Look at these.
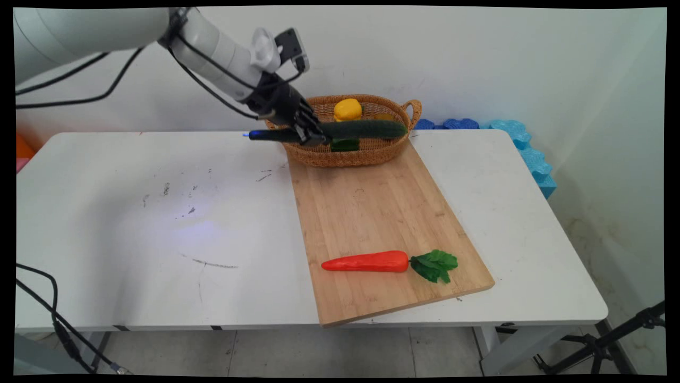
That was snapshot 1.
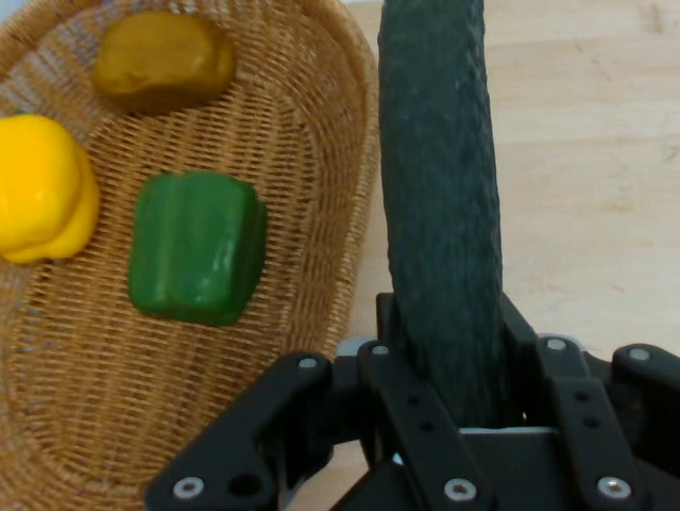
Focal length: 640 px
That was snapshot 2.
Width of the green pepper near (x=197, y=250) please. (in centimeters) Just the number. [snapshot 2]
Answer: 7.4
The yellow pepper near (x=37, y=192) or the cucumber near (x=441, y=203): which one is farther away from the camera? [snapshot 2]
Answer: yellow pepper
